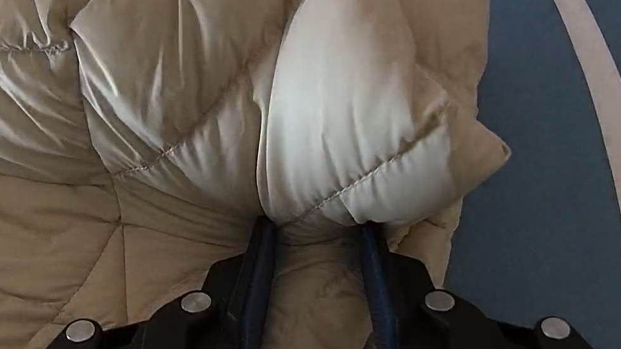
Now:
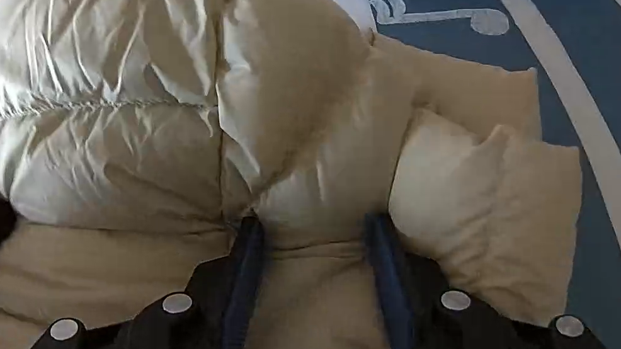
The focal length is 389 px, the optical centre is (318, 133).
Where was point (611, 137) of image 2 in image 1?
[617, 73]
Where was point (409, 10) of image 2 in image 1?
out of view
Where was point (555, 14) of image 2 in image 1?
out of view
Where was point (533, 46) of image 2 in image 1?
out of view
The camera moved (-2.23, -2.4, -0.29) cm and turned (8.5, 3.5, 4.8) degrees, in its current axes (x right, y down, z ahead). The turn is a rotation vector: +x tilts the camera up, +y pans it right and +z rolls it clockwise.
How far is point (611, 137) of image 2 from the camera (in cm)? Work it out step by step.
Same point in image 1: (617, 73)
Lens distortion: too large to triangulate
Depth ~ 18.9 cm
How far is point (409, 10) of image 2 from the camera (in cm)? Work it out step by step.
Same point in image 1: out of view, so can't triangulate
Depth ~ 26.5 cm
